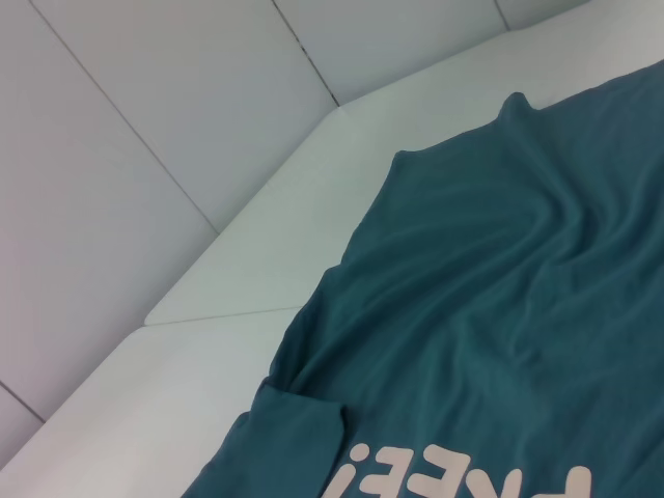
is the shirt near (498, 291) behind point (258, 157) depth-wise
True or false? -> False.
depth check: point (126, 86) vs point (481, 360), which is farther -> Point (126, 86).
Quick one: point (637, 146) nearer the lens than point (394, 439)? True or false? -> False.
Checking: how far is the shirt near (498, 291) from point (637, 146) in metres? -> 0.17 meters.
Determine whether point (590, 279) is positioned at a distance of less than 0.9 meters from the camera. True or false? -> True.
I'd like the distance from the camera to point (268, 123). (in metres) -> 1.14 meters.
